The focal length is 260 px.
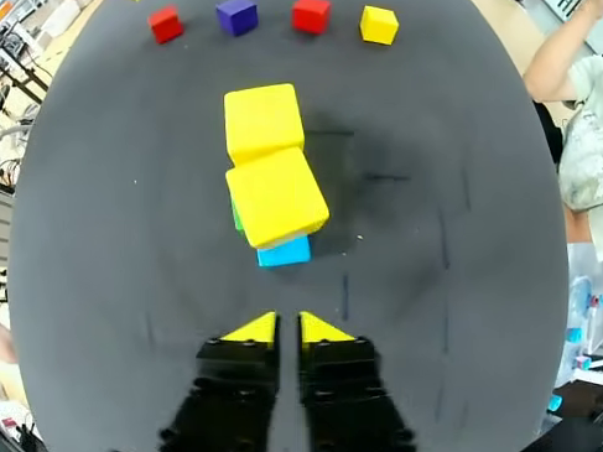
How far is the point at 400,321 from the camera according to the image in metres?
0.169

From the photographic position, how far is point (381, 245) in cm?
17.8

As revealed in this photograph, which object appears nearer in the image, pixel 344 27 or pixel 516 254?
pixel 516 254

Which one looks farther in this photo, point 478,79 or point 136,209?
point 478,79

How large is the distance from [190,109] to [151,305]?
16.1 centimetres

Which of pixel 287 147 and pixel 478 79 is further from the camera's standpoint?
pixel 478 79

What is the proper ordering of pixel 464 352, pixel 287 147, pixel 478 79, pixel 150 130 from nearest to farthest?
pixel 287 147, pixel 464 352, pixel 150 130, pixel 478 79

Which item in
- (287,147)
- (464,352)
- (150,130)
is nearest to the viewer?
(287,147)

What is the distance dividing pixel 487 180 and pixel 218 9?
0.304 metres

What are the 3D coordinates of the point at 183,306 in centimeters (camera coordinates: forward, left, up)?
(16.6, 8.3, -5.7)

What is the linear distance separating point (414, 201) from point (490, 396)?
0.204 m

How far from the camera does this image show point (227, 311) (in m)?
0.167

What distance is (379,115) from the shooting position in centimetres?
19.6

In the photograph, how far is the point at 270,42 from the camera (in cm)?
20.8

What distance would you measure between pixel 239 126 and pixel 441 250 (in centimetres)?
16.5

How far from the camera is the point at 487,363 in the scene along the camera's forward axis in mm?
163

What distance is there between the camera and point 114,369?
0.154m

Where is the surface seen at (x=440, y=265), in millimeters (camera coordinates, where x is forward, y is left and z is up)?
(177, -104, -30)

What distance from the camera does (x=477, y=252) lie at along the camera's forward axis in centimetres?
17.9

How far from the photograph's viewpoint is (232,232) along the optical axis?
17.6 centimetres

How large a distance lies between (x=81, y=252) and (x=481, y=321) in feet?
1.136

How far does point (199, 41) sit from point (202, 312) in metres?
0.258

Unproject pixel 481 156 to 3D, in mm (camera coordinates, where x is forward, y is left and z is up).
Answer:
(194, -165, 63)
